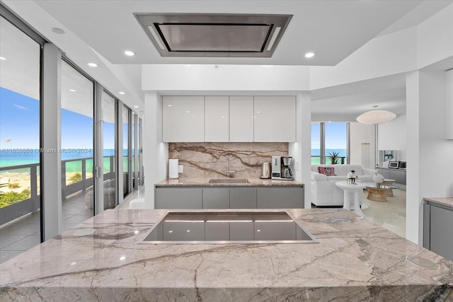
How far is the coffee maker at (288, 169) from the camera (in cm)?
365.8
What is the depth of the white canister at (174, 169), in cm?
369.9
